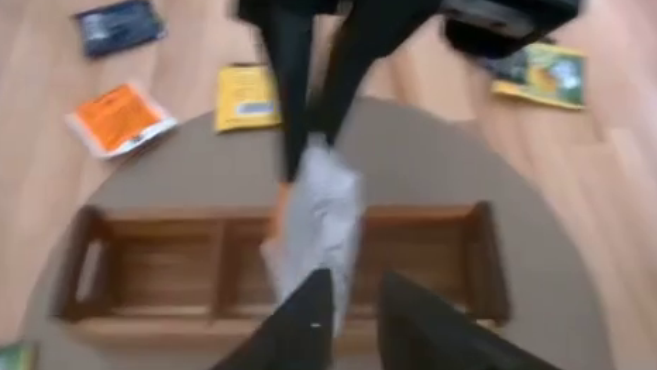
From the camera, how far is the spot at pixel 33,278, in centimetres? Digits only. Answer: 30.9
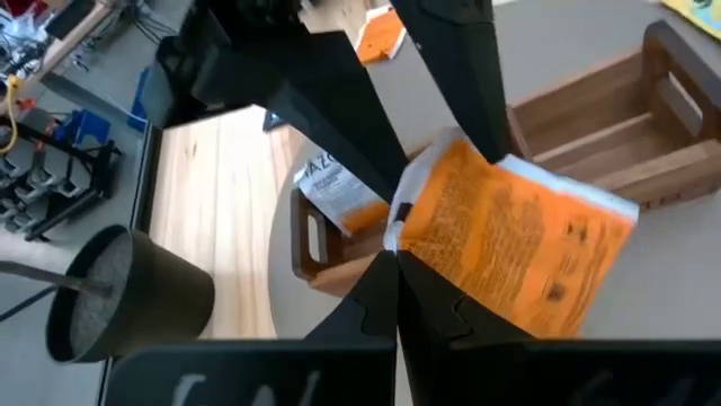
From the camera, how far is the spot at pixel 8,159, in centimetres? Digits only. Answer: 213.7
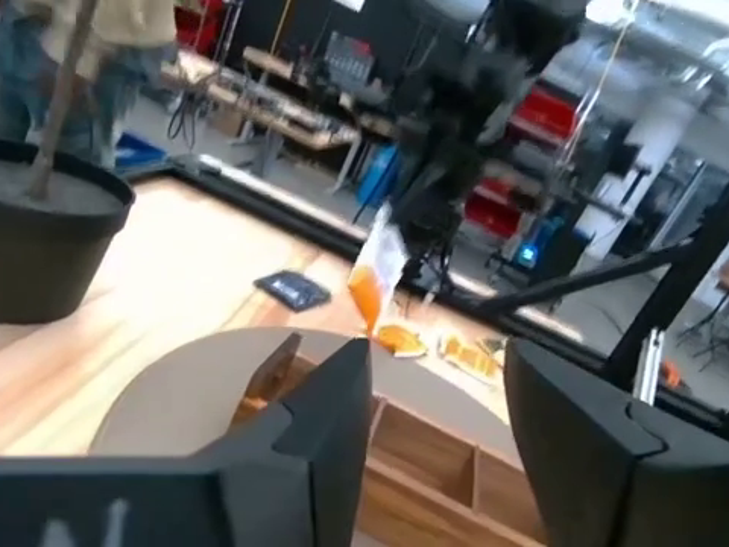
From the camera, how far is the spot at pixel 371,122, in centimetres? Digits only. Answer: 42.5
